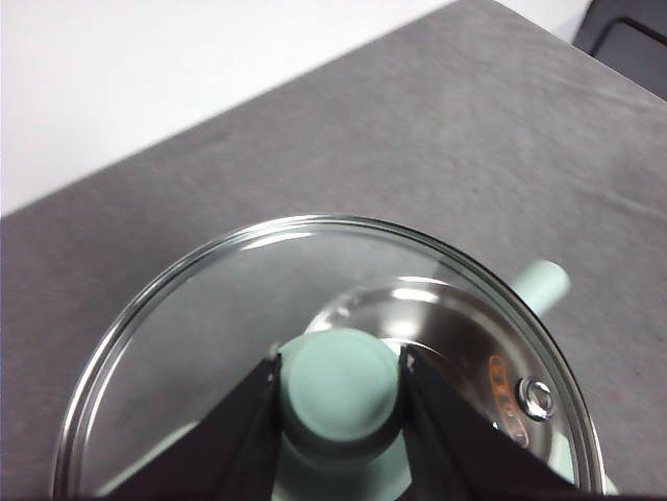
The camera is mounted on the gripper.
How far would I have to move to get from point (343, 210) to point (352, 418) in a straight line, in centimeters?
It comes to 42.9 centimetres.
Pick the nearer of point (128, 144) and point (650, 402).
Point (650, 402) is closer.
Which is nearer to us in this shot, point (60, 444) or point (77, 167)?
Point (60, 444) is nearer the lens.
